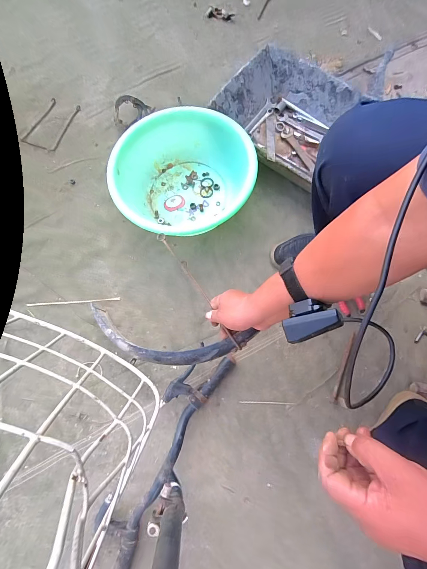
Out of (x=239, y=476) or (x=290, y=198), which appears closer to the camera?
(x=239, y=476)

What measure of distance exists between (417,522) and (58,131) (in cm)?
108.5

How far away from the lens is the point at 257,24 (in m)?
0.953

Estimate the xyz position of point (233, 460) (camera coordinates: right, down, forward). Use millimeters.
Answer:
(43, 383, 606)

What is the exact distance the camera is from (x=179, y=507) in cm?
43.3

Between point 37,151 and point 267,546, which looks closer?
point 267,546

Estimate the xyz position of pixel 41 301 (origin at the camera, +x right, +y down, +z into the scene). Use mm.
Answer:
(-429, 43, 697)

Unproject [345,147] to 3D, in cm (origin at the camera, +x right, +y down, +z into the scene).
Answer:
(14.4, -15.1, 30.6)

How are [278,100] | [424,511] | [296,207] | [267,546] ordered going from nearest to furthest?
[424,511] < [267,546] < [296,207] < [278,100]

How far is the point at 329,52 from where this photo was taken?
0.901m

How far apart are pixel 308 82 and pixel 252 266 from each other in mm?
552

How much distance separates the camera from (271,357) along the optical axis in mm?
659

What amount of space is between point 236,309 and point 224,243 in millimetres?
351

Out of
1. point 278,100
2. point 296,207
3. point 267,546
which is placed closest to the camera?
point 267,546

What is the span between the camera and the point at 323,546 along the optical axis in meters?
0.565

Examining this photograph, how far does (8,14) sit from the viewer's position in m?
0.883

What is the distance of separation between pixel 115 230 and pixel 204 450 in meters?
0.581

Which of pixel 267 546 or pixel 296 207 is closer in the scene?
pixel 267 546

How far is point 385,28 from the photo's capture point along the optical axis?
0.908 metres

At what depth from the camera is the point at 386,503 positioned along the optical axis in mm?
235

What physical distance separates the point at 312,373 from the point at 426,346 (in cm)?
30.5

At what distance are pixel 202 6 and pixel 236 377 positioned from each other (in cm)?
121.1

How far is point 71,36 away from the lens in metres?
0.882
